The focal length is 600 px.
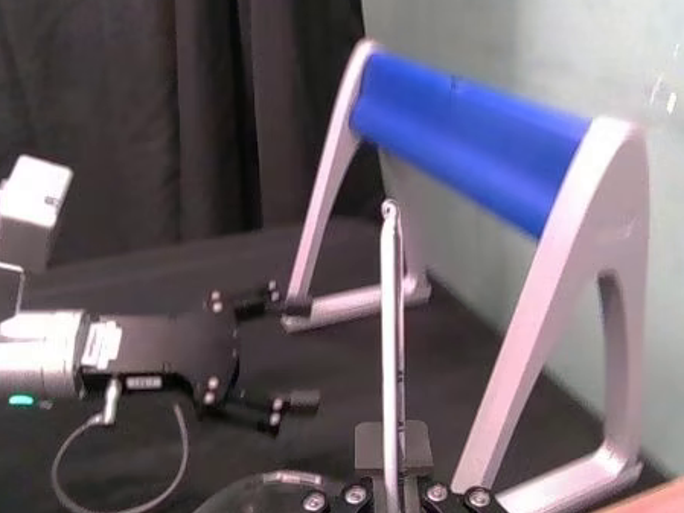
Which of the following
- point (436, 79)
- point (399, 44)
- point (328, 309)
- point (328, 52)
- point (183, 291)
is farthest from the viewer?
point (399, 44)

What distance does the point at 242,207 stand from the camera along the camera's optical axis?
1.150 meters

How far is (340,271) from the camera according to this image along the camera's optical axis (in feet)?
2.363

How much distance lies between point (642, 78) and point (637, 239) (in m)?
0.464

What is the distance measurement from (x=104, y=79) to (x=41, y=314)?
2.830ft

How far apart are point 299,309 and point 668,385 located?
0.560 metres

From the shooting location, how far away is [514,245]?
3.287 ft

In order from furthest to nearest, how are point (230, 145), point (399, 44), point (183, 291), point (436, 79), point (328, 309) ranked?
1. point (399, 44)
2. point (230, 145)
3. point (183, 291)
4. point (328, 309)
5. point (436, 79)

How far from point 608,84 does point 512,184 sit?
485mm

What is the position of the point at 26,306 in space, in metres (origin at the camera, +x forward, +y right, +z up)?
(0.658, -0.342, -0.054)

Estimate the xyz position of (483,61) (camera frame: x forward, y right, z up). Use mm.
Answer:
(961, 232, 320)

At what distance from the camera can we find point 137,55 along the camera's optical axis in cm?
107.4

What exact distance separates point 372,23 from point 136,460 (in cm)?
107.7

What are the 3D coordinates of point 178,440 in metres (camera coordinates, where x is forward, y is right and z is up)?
(0.476, -0.127, -0.143)

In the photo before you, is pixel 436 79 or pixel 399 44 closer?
pixel 436 79

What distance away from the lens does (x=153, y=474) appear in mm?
447

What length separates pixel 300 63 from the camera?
0.909m

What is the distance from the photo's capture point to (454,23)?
1010mm

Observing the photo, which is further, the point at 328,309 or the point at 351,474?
the point at 328,309

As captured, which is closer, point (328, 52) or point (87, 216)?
point (328, 52)

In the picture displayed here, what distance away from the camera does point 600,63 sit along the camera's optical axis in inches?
29.20

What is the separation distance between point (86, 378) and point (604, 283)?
1.044 ft

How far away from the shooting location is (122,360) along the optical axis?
1.247 feet
